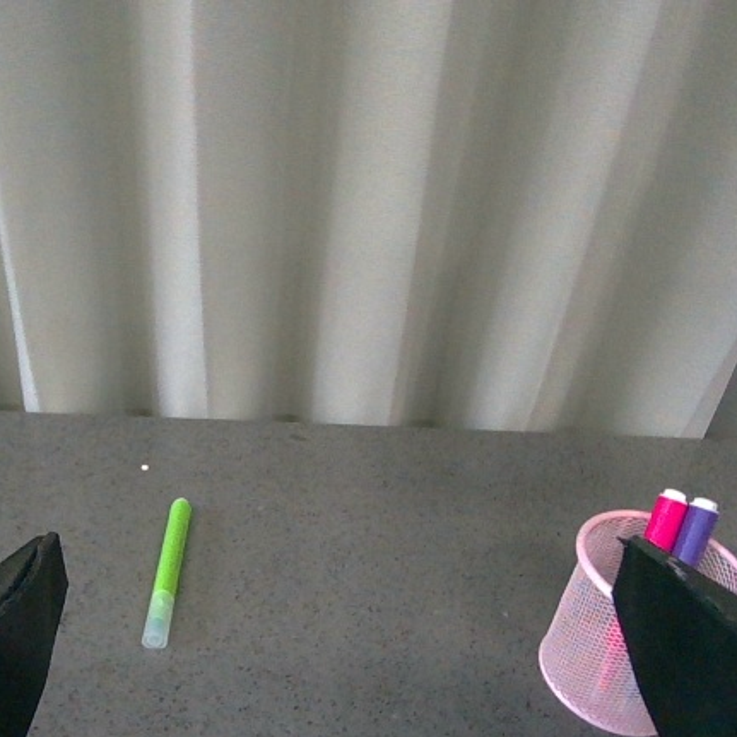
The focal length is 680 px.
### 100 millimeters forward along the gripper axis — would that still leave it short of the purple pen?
Yes

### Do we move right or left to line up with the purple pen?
right

